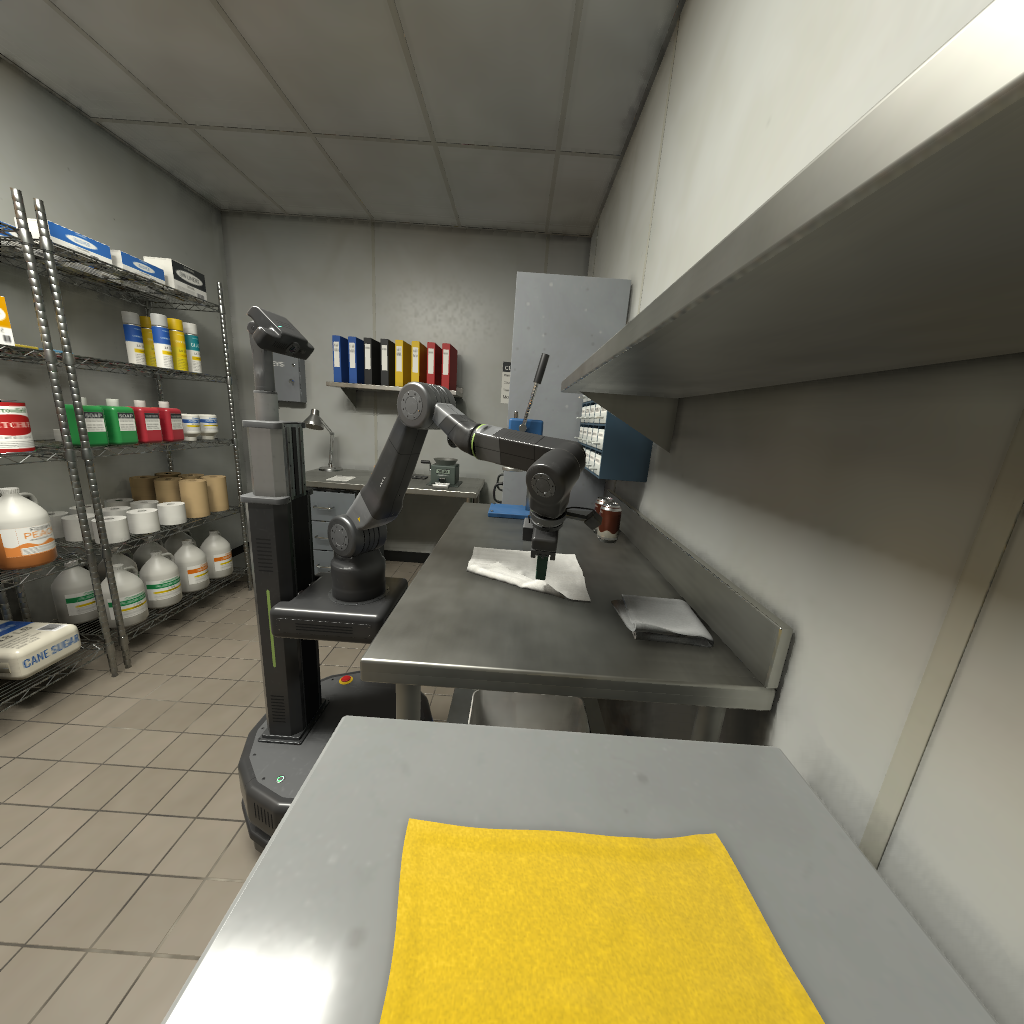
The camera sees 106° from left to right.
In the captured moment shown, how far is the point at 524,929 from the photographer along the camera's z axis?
0.296 meters

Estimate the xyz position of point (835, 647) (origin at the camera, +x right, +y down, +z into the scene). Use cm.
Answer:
(40.0, 16.7, 46.9)

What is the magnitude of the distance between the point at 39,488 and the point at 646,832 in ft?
8.884

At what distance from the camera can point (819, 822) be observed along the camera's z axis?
1.309 ft

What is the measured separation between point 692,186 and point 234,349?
3174mm

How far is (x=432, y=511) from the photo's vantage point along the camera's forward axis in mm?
3116

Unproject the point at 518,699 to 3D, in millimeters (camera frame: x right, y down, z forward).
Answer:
(20, 583, 1181)

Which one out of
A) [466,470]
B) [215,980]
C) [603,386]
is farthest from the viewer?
[466,470]

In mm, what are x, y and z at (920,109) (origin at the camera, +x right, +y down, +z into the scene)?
(119, -118, 111)

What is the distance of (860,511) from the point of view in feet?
1.473

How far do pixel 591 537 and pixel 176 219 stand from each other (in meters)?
3.152

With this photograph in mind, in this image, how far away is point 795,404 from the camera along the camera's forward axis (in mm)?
568

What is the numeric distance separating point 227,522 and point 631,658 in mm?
3307

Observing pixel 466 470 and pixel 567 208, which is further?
pixel 466 470

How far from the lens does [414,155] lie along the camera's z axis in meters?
1.928

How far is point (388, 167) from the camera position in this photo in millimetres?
2039

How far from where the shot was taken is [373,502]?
948mm

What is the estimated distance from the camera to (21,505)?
1376mm

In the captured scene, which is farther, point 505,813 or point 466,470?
point 466,470

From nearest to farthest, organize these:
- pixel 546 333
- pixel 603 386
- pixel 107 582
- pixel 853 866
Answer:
pixel 853 866
pixel 603 386
pixel 546 333
pixel 107 582

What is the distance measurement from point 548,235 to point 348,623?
111.56 inches

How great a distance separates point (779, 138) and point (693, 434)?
51.8 cm
